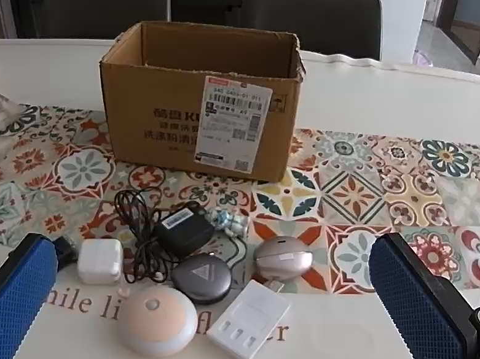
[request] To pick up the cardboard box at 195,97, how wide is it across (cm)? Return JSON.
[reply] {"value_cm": 22.6}
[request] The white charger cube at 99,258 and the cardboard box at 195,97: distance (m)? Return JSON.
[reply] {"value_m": 0.202}
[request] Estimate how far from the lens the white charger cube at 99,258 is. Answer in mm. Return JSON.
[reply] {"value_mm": 357}
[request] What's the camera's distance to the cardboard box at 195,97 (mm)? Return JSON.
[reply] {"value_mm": 422}
